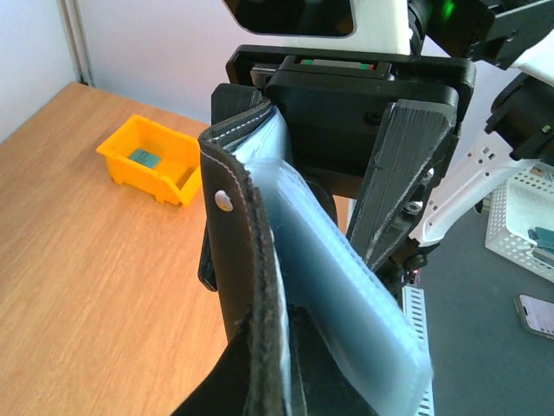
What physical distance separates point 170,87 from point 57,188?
0.347 metres

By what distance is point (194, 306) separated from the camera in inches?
21.42

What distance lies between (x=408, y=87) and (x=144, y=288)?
20.68 inches

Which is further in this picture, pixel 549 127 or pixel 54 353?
pixel 54 353

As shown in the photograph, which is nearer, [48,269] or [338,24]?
[338,24]

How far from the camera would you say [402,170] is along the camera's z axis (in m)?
0.110

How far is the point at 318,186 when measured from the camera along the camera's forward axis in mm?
173

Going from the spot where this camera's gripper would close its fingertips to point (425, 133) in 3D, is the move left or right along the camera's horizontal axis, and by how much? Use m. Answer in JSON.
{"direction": "right", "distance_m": 0.049}

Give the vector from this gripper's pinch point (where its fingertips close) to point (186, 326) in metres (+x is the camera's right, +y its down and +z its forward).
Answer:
(-0.136, 0.153, 0.428)

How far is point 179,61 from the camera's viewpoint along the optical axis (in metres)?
0.750

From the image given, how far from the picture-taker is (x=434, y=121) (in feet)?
0.360

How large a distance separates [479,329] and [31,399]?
2.374 feet

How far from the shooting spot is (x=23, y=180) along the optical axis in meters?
0.609

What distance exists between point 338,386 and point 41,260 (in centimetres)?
61.4

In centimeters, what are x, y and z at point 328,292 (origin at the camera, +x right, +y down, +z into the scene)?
(1.4, 2.2, 8.7)

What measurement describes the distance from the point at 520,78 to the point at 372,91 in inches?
14.84

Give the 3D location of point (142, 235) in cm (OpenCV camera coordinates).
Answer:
(-23.3, 5.3, 59.8)

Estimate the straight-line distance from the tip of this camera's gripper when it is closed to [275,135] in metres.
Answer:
0.080

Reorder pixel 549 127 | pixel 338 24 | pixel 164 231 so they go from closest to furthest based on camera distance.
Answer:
pixel 338 24, pixel 549 127, pixel 164 231

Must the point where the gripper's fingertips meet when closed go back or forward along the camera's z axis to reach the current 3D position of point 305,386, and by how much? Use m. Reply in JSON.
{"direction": "back", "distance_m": 0.041}

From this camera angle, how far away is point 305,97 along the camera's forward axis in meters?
0.135

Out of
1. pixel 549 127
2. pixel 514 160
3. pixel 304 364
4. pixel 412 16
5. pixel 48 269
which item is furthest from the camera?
pixel 48 269

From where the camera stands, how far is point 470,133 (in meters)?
0.752

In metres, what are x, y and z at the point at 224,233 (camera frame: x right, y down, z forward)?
(-0.016, 0.009, 0.108)

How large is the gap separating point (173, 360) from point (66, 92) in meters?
0.647

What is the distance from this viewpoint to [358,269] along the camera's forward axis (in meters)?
0.083

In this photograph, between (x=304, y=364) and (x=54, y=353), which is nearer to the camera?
(x=304, y=364)
